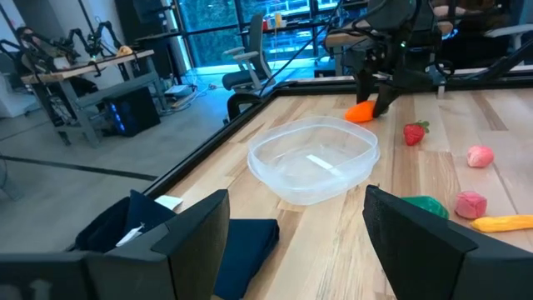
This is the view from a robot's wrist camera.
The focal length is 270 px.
1. How long is a straight line from the fingertips to the small red strawberry?
392 millimetres
